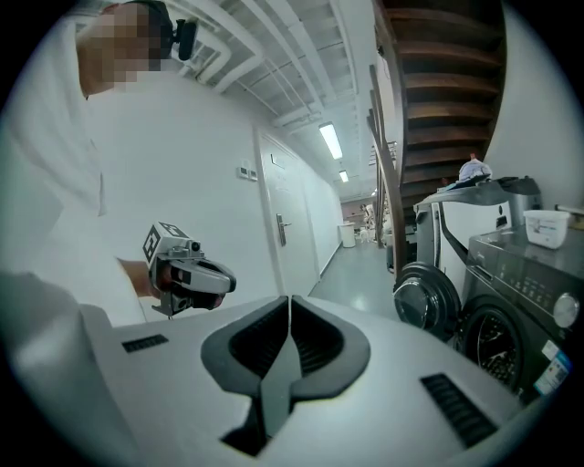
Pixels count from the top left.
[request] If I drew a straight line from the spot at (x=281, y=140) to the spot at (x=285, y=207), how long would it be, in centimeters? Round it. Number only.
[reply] 102
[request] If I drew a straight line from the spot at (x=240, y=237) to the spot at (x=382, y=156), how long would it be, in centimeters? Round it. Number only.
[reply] 197
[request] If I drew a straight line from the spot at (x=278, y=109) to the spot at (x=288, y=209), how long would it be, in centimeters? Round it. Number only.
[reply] 133
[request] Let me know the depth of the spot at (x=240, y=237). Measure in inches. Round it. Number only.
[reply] 37
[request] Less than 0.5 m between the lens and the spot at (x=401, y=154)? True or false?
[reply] False
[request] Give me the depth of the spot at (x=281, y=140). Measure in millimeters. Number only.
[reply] 1727
